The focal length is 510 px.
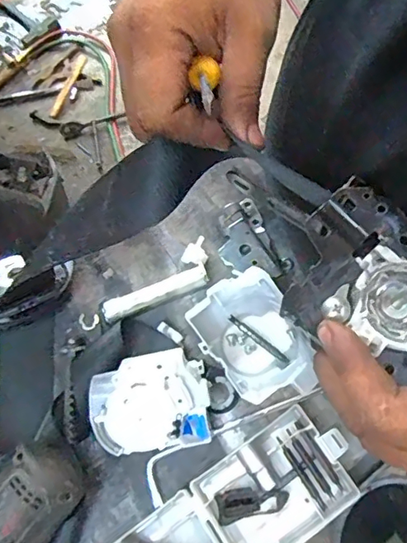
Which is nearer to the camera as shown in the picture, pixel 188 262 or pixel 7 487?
pixel 7 487

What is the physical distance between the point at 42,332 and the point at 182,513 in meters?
0.196

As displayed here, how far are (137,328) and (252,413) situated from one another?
123mm

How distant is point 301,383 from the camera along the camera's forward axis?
444 mm

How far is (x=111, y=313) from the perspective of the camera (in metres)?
0.459

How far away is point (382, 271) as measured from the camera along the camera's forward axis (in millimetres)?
240

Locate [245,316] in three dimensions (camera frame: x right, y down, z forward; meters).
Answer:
(0.040, 0.040, 0.465)

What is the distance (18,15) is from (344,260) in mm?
1678

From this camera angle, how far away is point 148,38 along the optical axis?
0.249 metres

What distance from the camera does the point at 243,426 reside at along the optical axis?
445 millimetres

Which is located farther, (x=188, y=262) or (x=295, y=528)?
(x=188, y=262)

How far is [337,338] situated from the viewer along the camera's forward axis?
0.224 meters

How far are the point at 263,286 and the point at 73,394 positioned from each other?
18.4 centimetres

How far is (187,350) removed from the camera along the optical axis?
1.517 ft

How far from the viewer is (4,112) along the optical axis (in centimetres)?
152.7

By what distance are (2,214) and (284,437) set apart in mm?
784

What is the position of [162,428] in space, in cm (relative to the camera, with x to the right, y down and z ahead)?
(-3.0, 12.4, 42.2)

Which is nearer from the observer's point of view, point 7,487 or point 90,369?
point 7,487

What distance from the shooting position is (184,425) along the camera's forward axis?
426mm

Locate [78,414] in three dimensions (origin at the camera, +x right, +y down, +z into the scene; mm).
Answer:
(-101, 118, 450)

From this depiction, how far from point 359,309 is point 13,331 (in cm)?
33.8
